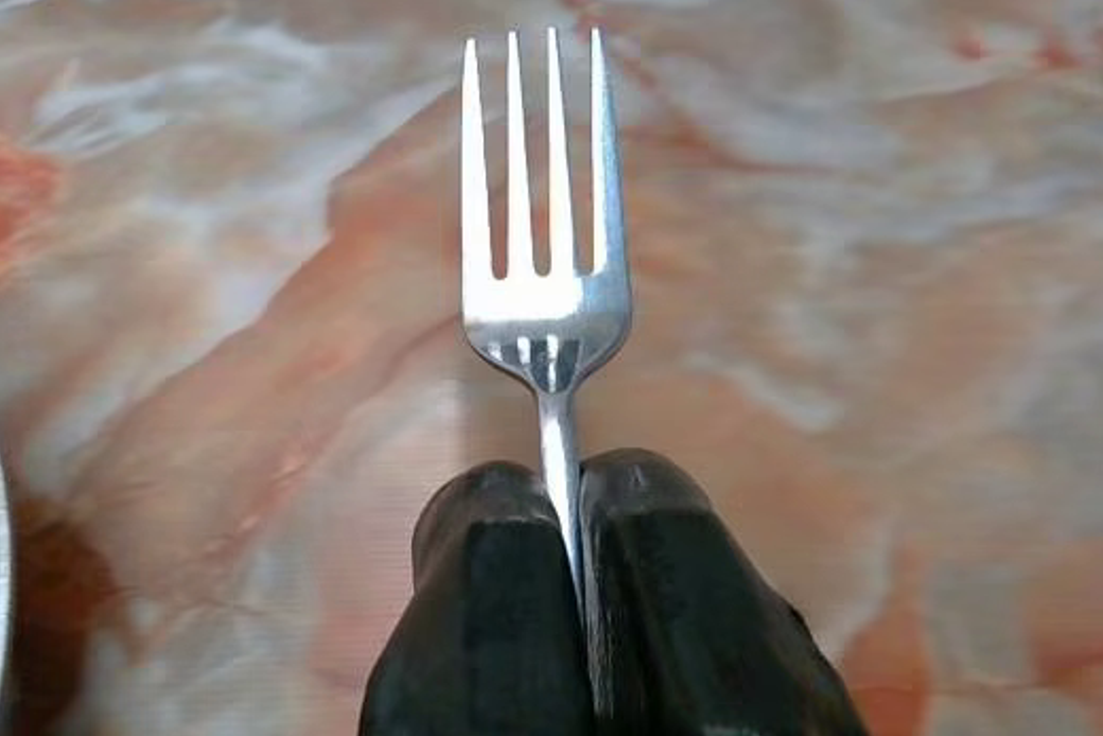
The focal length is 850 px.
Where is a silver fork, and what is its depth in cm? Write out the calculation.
Location: (552, 327)
Endpoints: (463, 318), (630, 314)
Apparent size = √((630 - 463)² + (318 - 314)²) = 167 px
Physical size ≈ 2.4 cm
Distance = focal length · physical size / apparent size = 850 · 2.4 / 167 = 12.2 cm
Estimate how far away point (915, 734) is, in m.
0.125
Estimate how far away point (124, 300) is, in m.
0.181
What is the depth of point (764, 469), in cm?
15.2
